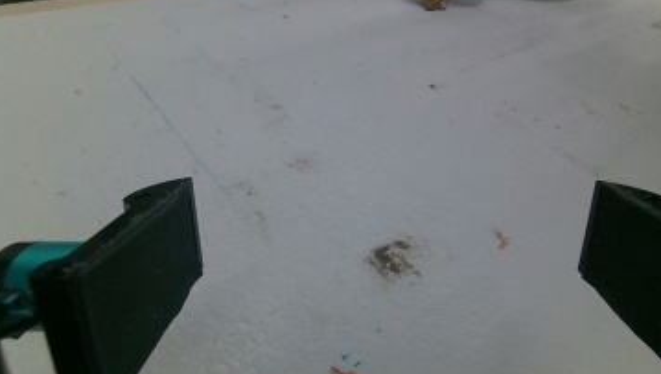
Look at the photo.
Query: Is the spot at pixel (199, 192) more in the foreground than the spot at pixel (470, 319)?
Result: No
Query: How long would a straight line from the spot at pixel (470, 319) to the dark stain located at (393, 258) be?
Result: 4.0 centimetres
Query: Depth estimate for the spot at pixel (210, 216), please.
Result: 18.8 centimetres
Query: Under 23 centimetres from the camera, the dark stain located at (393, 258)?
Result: Yes
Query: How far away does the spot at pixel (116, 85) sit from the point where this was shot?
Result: 26.0 centimetres
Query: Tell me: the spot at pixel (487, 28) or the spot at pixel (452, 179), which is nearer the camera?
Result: The spot at pixel (452, 179)
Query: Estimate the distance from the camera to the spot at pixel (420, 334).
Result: 15.3 centimetres
